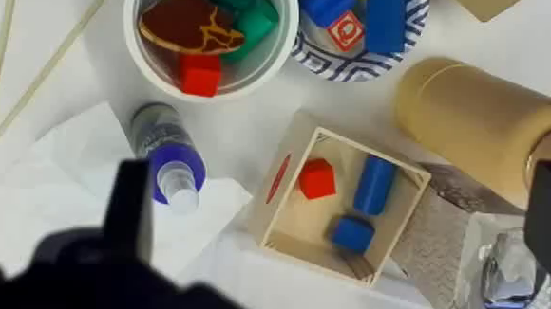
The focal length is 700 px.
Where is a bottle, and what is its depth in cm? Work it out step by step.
Location: (483, 120)
Endpoints: (505, 198), (519, 85)
Size in pixels = √((519 - 505)² + (198 - 85)²) = 114 px
True size ≈ 10.1 cm
Depth = focal length × true size / size in pixels = 700 × 10.1 / 114 = 62.0 cm
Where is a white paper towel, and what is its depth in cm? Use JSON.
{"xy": [47, 198], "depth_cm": 68.8}
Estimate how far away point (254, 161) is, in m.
0.720
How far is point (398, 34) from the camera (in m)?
0.666
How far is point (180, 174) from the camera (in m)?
0.535
